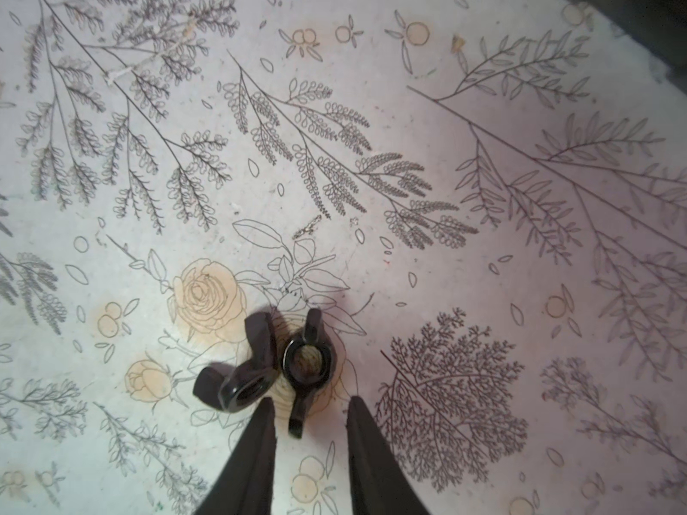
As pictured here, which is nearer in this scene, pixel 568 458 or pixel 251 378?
pixel 251 378

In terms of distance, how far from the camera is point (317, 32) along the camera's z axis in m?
0.108

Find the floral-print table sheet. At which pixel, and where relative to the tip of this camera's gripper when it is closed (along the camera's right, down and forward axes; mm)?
(484, 267), offset (63, -45, 20)

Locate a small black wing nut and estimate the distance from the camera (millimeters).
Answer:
(308, 361), 112 millimeters

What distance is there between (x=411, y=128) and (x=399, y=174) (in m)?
0.016

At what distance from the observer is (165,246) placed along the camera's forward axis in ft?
0.350

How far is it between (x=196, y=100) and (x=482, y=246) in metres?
0.121

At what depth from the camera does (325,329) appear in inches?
4.40

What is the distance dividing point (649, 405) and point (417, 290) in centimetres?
9.2

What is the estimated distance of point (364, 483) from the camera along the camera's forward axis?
0.232 ft

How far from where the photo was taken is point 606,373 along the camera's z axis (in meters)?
0.119

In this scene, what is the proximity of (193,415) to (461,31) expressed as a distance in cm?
17.1

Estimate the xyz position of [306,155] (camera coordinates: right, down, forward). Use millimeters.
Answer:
(-15, -37, 109)

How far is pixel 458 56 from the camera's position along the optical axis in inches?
4.39

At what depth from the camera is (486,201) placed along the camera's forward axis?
11.4 cm

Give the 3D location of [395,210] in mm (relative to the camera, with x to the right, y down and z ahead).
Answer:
(19, -17, 112)

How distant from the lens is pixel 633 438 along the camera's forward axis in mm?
120

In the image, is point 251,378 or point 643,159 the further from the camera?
point 643,159
